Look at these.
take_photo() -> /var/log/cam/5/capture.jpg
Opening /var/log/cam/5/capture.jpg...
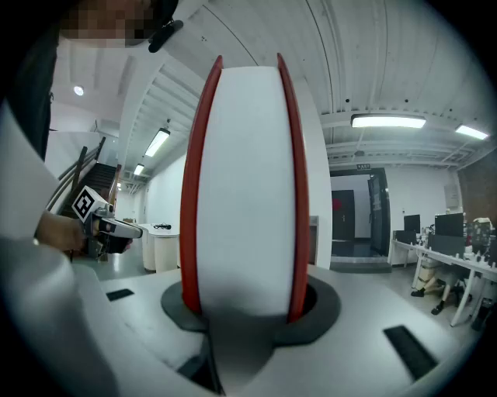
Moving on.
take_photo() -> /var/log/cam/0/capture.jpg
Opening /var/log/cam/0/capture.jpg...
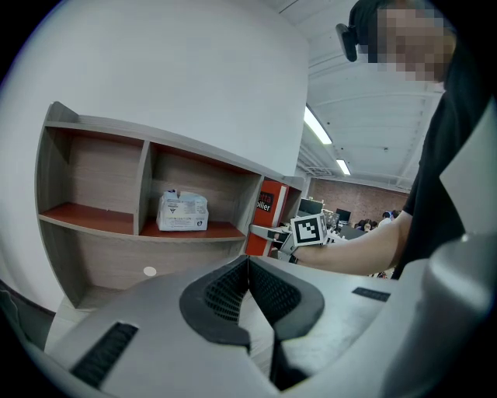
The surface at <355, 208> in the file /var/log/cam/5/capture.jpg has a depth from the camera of 8.6 ft.
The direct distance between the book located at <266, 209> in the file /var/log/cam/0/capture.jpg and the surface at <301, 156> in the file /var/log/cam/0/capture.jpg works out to 14.3 ft.
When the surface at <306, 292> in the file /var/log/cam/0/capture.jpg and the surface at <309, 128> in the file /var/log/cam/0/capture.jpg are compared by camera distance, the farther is the surface at <309, 128> in the file /var/log/cam/0/capture.jpg.
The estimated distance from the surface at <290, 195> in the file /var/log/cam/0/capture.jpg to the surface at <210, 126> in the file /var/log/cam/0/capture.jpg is 1.5 ft.
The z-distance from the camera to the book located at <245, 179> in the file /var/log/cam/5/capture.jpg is 0.2 ft.
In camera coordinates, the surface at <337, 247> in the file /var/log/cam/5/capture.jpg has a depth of 8.9 ft.
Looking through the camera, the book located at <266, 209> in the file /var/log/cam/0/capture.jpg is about 1.1 ft away.
